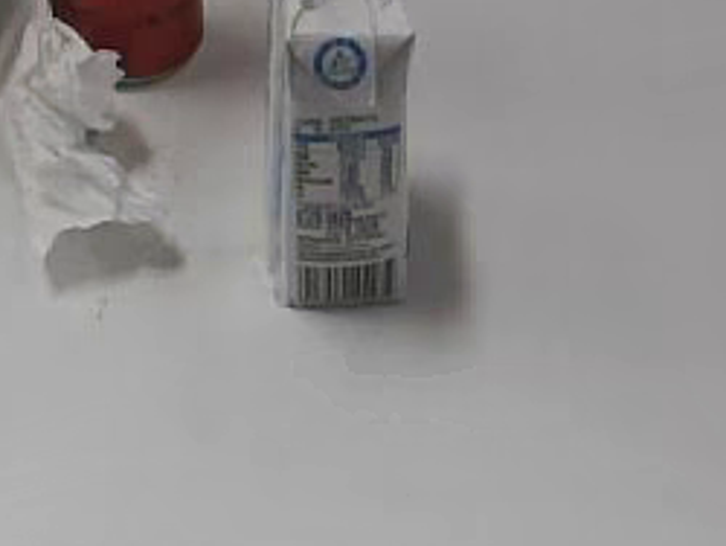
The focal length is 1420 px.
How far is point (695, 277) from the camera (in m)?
0.466
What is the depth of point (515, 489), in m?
0.415
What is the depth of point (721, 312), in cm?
45.6
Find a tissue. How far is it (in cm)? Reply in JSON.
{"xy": [62, 94], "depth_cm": 47.8}
